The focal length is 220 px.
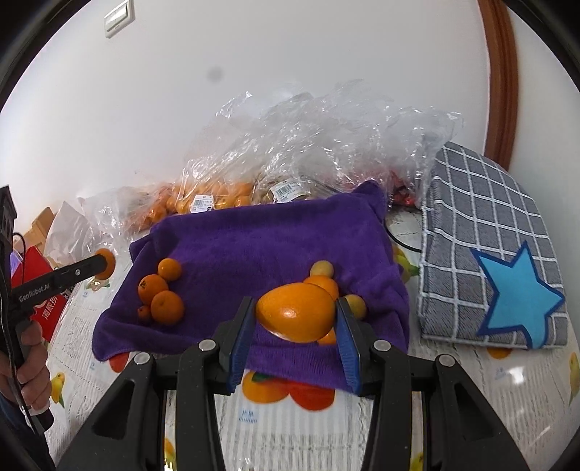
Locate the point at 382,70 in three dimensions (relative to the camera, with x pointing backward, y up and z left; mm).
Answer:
(-295, 328, -165)

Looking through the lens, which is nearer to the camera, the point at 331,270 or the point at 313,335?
the point at 313,335

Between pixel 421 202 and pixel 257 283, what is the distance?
0.777 ft

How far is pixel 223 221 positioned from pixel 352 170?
210mm

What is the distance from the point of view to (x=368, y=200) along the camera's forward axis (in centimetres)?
28.7

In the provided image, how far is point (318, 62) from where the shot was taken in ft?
0.982

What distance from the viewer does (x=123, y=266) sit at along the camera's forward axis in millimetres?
321

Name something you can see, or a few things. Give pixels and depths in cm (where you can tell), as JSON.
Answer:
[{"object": "blue star", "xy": [508, 289]}, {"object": "purple towel", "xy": [253, 239], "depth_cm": 31.4}, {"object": "egg-shaped orange fruit", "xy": [295, 312], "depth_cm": 10.4}, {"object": "tablecloth", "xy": [492, 377]}]

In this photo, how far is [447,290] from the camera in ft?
0.600

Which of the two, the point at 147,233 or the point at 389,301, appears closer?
the point at 389,301

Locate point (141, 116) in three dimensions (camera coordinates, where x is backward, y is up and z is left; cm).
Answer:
(-35.0, 29.2, 34.3)

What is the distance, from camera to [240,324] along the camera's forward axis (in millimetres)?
91

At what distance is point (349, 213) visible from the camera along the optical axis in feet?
0.948

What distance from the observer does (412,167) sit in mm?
249

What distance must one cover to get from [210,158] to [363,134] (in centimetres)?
28.0

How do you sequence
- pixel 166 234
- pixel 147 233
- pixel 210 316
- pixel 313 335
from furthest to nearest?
pixel 147 233, pixel 166 234, pixel 210 316, pixel 313 335

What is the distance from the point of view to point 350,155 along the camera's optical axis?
1.016 ft

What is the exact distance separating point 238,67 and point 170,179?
0.302 meters
